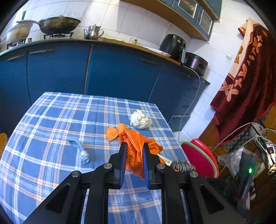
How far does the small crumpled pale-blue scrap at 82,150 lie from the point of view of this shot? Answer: 0.204 m
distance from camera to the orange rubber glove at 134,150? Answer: 0.118 m
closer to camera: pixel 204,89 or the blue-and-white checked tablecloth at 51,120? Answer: The blue-and-white checked tablecloth at 51,120
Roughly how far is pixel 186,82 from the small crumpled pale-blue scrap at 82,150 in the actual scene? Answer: 0.981 m
